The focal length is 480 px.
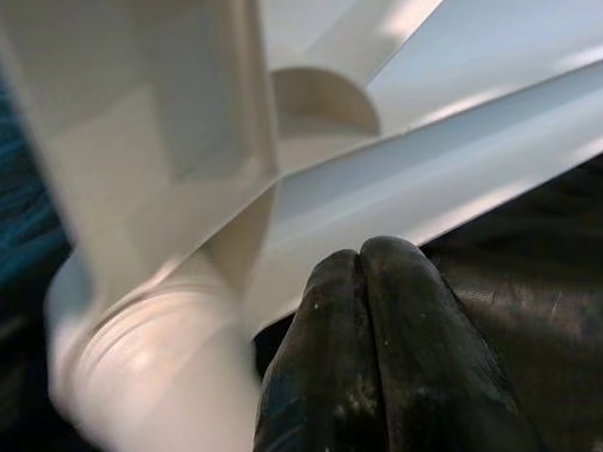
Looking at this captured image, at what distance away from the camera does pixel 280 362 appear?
6.6 cm

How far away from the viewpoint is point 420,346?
6.1 cm

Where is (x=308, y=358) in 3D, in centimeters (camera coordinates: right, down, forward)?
(0.1, 1.7, 6.3)

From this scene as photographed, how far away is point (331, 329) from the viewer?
66 mm

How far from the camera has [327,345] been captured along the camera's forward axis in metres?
0.063

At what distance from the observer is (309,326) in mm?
68

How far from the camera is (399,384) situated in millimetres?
58

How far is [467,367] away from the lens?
5.9cm

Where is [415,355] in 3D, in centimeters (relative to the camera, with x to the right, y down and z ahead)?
(1.5, 1.6, 6.0)

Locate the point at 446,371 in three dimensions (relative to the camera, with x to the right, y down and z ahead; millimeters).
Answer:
(18, 18, 58)

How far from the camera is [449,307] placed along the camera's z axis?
0.068 m

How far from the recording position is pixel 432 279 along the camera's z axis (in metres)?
0.074
